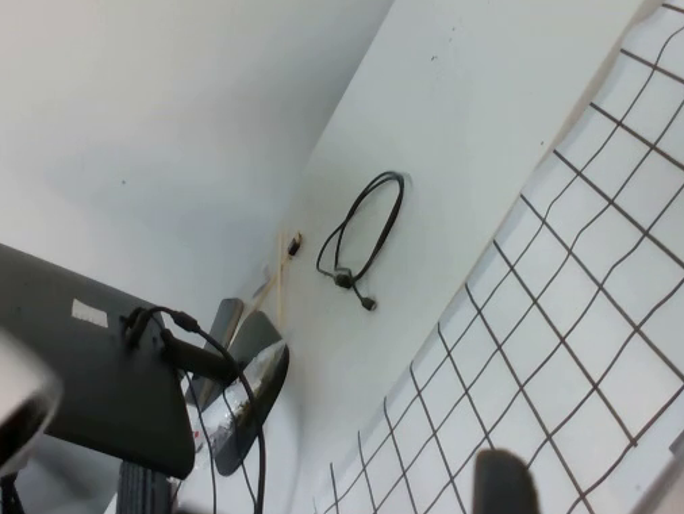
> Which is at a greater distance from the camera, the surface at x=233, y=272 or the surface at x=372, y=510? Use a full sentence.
Seen from the camera, of the surface at x=233, y=272 and the surface at x=372, y=510 the further one is the surface at x=233, y=272.
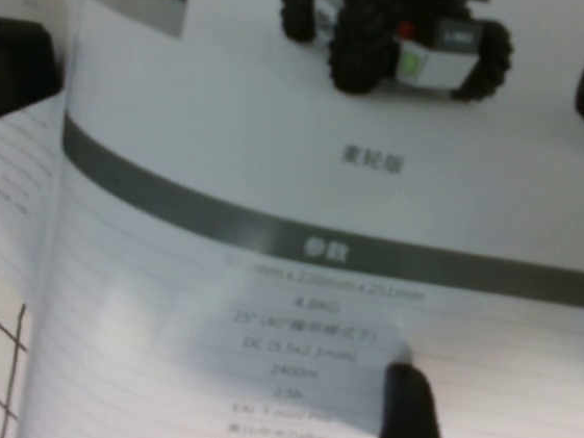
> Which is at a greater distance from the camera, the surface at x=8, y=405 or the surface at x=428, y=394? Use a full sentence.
Seen from the camera, of the surface at x=8, y=405 and the surface at x=428, y=394 the further one is the surface at x=8, y=405.
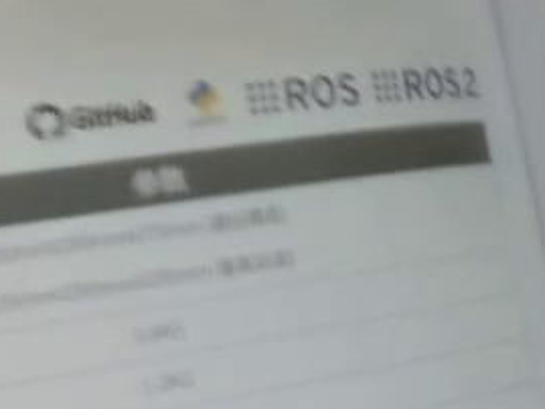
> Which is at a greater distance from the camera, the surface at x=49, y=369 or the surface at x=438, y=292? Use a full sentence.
Seen from the camera, of the surface at x=49, y=369 and the surface at x=438, y=292 the further one is the surface at x=438, y=292.
